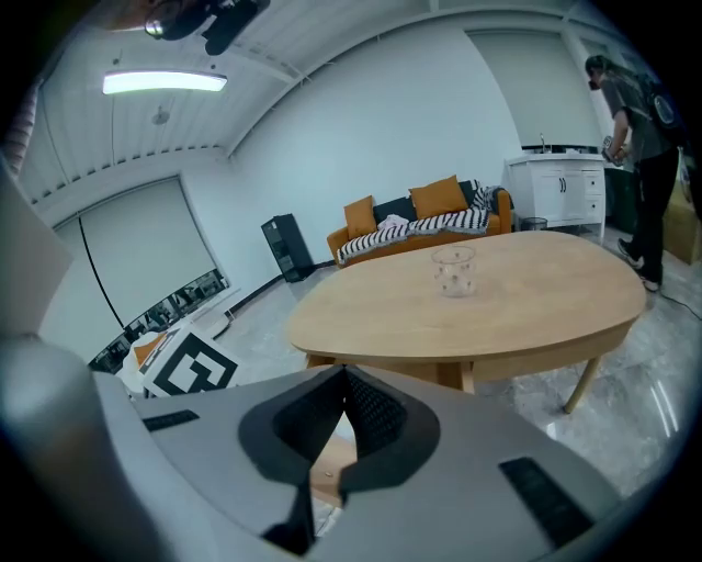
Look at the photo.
Seen from the camera, the spot at (422, 285) lies at a depth of 1.3 ft.
Along the camera's viewing axis, the spot at (201, 279) is 7.1 ft out.
The z-distance from the camera to the spot at (418, 148) is 4.6 ft.
From where the picture was taken, the spot at (287, 250) is about 7.8 ft away.
The distance from the spot at (457, 205) to the spot at (242, 168) is 11.2 ft.
Depth comparison of the spot at (242, 168) and the spot at (457, 205): the farther is the spot at (242, 168).
The spot at (326, 176) lies at roughly 6.5 ft from the camera.
